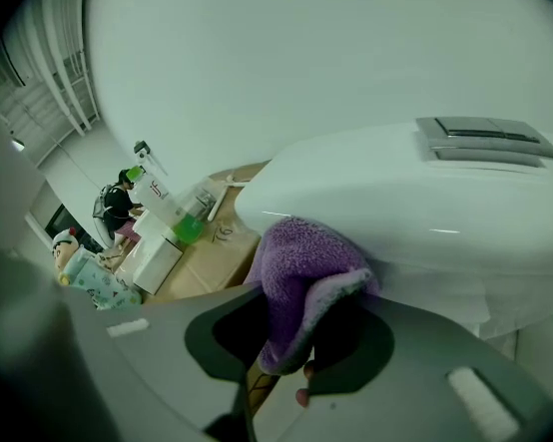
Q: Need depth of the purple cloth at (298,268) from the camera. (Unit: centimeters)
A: 8.1
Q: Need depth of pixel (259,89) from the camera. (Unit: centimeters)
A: 25.6
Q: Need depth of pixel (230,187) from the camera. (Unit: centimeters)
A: 42.2
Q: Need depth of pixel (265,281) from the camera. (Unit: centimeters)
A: 8.6
